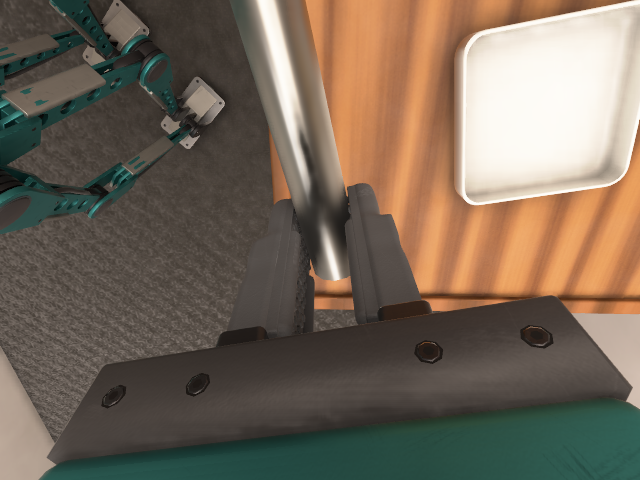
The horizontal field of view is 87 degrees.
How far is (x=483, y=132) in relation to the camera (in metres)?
0.284

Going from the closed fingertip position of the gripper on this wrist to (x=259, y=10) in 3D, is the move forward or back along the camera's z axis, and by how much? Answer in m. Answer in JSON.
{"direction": "back", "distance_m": 0.060}

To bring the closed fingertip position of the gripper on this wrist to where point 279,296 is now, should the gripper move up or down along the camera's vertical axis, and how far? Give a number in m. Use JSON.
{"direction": "down", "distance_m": 0.026}

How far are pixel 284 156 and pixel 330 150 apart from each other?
0.053 ft

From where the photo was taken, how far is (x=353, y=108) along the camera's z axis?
0.282 metres

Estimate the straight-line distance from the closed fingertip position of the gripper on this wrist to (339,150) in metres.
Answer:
0.161

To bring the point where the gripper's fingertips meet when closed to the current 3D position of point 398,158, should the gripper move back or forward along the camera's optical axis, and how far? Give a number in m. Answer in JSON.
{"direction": "forward", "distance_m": 0.146}

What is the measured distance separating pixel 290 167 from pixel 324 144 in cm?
1.4

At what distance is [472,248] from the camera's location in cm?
33.6

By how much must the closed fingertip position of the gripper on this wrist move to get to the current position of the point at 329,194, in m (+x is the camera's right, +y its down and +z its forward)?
(0.000, -0.007, -0.028)

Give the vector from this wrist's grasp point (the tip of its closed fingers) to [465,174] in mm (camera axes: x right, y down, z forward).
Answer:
(116, -44, 125)

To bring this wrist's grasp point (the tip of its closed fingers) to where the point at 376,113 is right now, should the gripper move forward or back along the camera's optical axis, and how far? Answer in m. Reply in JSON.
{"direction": "forward", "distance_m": 0.130}

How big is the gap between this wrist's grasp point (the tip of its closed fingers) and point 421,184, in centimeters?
18.4

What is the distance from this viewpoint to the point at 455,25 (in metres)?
0.254

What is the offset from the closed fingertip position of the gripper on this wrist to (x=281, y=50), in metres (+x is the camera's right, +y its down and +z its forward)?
(-0.015, -0.045, -0.055)

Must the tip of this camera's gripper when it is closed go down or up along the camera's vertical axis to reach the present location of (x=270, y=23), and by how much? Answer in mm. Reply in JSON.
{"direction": "up", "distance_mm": 51}

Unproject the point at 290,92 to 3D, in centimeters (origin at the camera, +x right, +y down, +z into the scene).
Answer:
(-0.9, -4.6, 10.5)

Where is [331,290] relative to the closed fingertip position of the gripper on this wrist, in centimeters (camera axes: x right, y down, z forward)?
(0.9, 6.4, 21.1)

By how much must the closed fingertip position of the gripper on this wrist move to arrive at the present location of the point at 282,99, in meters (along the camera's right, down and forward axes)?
(-0.015, -0.034, -0.047)

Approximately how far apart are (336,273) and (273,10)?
9.5 cm
